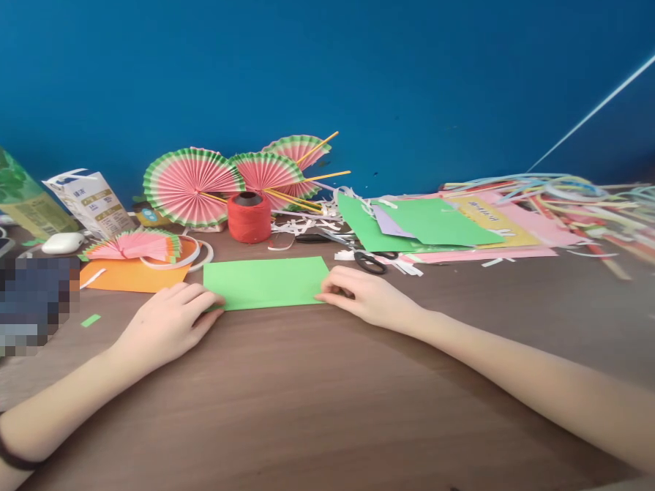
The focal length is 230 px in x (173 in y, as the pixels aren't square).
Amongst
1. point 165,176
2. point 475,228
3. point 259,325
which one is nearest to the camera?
point 259,325

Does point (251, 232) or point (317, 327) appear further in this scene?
point (251, 232)

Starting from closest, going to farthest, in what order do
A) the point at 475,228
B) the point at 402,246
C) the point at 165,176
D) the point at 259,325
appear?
the point at 259,325, the point at 165,176, the point at 402,246, the point at 475,228

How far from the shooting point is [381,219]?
45.7 cm

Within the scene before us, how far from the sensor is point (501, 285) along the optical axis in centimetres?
39.0

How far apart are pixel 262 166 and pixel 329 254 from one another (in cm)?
20.2

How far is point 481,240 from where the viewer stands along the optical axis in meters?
0.449

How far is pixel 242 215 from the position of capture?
311mm

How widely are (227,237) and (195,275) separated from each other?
111 millimetres

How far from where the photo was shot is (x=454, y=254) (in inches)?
16.51

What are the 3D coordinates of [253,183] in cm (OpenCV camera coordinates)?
(-11.4, -13.0, 35.5)

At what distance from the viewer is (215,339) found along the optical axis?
22.8 centimetres

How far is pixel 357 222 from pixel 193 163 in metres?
0.284

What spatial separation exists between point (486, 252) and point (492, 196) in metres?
0.219

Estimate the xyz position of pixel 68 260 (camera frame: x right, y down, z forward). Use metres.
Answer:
(-0.364, 0.027, 0.254)

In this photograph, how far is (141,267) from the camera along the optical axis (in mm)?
268

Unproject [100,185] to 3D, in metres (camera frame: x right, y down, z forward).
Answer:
(-0.305, -0.112, 0.257)

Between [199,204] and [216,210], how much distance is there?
0.092ft

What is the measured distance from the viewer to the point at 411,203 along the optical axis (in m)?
0.524

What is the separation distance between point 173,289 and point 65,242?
9.58 inches

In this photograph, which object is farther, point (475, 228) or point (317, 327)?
point (475, 228)

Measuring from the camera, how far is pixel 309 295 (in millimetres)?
298

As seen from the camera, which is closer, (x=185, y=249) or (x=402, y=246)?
(x=185, y=249)
